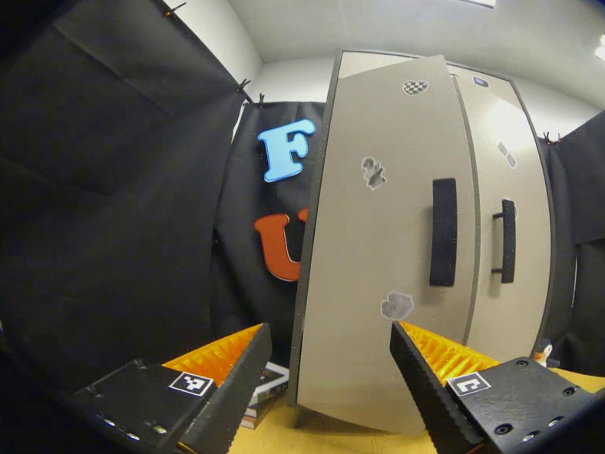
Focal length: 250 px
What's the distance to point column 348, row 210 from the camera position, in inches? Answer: Depth: 16.0 inches.
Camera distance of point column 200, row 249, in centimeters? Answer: It's roughly 83.4 centimeters from the lens.
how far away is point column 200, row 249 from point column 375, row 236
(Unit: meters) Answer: ~0.676 meters
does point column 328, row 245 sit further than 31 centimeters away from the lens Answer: yes
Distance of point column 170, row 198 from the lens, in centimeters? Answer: I'd say 70.1 centimeters.
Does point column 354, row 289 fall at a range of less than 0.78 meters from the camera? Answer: yes
